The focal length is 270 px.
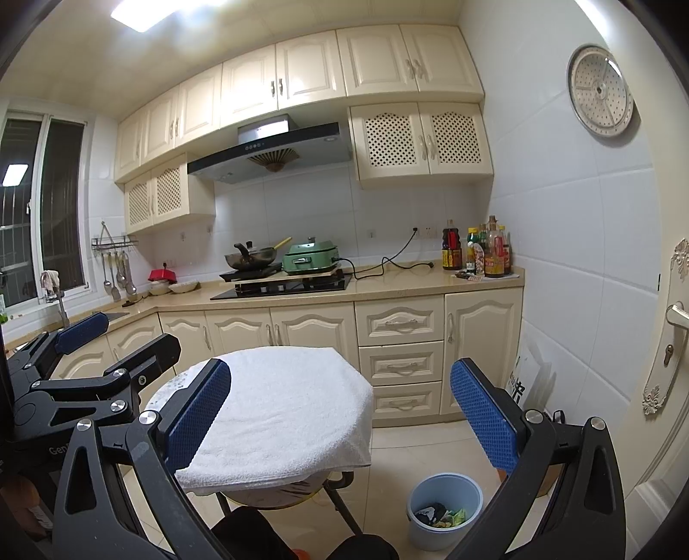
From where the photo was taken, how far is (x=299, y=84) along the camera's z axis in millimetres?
1101

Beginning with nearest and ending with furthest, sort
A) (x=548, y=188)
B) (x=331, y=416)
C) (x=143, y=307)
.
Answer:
1. (x=331, y=416)
2. (x=548, y=188)
3. (x=143, y=307)

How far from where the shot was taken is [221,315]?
1.247 metres

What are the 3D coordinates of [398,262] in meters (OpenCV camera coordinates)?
(0.373, -0.126, 1.613)

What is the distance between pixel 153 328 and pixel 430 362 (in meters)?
1.520

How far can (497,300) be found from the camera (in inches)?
40.65

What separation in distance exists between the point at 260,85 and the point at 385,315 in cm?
137.6

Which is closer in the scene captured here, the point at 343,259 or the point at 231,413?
the point at 231,413

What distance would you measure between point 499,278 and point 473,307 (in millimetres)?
186

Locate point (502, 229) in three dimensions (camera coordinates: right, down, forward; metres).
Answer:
(0.783, -0.256, 1.080)

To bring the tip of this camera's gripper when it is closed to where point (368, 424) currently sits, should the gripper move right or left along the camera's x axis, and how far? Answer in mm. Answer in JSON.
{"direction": "right", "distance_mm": 59}

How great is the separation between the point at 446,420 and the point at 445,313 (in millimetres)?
615

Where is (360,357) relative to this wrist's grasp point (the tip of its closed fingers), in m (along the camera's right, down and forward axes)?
(0.098, 0.302, 1.051)

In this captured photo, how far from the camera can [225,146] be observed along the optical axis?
1434 millimetres

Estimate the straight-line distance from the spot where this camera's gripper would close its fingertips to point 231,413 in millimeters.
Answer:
478

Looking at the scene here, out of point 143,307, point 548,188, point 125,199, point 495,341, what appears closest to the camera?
point 548,188

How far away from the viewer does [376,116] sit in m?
1.183

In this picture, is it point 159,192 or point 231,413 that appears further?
point 159,192

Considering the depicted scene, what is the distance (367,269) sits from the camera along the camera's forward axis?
1.608 metres

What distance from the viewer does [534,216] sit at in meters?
0.840

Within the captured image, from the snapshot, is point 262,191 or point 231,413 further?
point 262,191

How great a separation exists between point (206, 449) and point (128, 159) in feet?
6.568

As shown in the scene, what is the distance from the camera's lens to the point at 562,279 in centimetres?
69.6

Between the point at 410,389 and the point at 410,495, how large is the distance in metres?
0.609

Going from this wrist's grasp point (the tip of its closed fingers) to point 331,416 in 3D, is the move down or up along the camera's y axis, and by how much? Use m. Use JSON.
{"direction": "down", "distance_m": 0.213}

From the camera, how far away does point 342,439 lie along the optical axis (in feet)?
1.270

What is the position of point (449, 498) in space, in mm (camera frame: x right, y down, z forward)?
(390, 757, 646)
